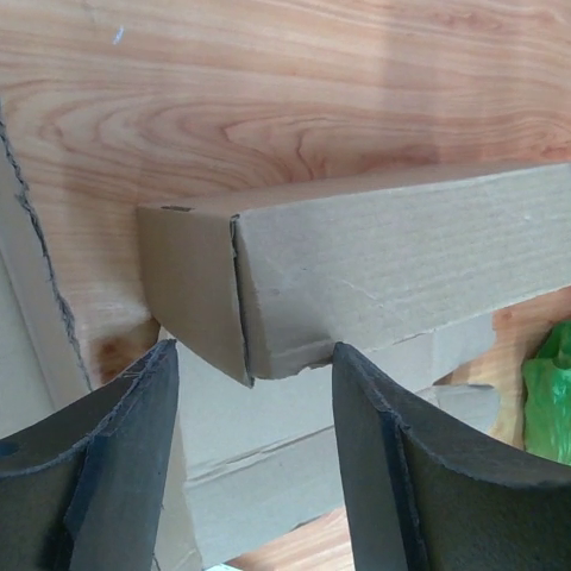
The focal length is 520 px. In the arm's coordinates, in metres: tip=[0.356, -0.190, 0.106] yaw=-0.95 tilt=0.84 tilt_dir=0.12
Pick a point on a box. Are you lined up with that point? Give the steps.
Box: at (366, 258)
Where the gripper would land, going straight down: (254, 350)
Offset right in the image: about 0.037 m
Offset up in the image: about 0.025 m
Image right, in the arm's axes = (cos(yaw), sin(yaw)) = (cos(-0.95), sin(-0.95)) = (0.582, -0.813)
Image up, in the arm's axes = (-sin(yaw), cos(yaw)) = (0.813, 0.582)
Move = offset right * image right + offset up * image up = 0.037 * (0.582, -0.813) + 0.025 * (0.813, 0.582) = (0.042, -0.016) m
New position = tip + move = (0.356, -0.190) + (0.042, -0.016) = (0.398, -0.206) m
Distance to move = sqrt(0.042^2 + (-0.016)^2) = 0.045 m
Lined up (within 0.02 m)? 0.045 >= 0.02, so no
